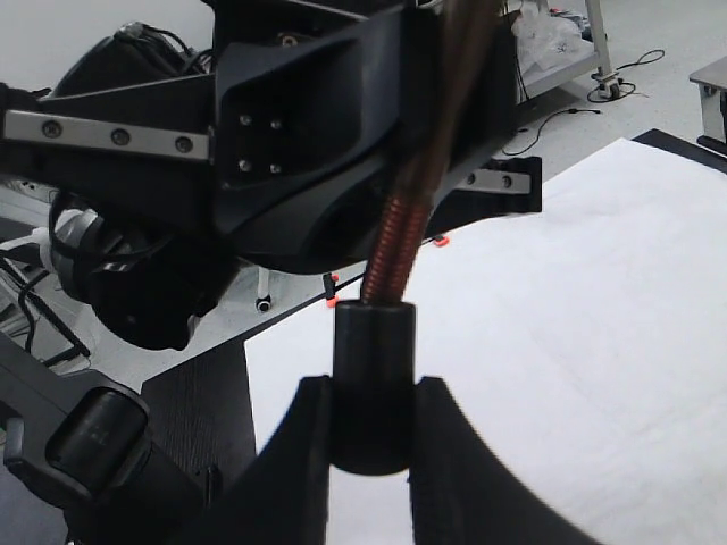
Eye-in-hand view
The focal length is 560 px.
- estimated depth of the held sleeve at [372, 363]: 11.2 centimeters
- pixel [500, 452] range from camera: 46.9 centimeters
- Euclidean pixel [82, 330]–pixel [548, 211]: 277.3 centimeters
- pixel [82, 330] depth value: 286.1 centimeters
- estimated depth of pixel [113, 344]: 260.9 centimeters
